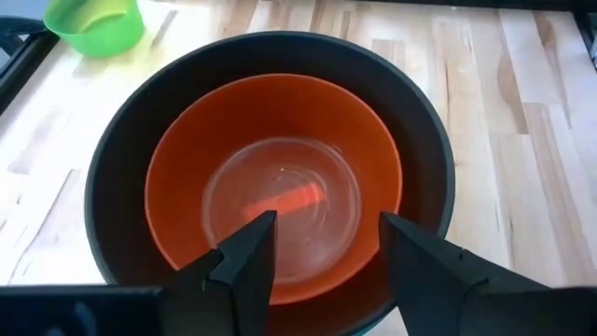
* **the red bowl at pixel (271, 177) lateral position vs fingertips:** 0.03 m left
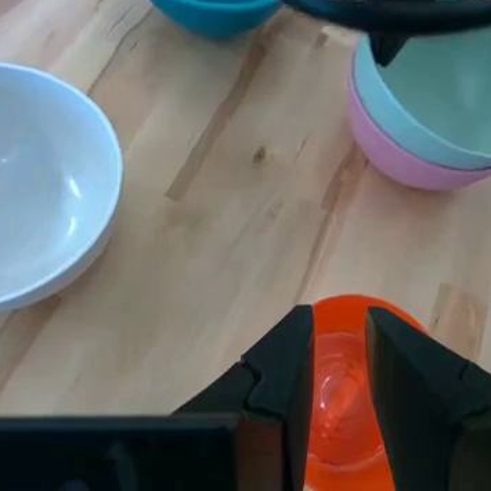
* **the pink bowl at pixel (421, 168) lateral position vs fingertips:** 0.08 m right
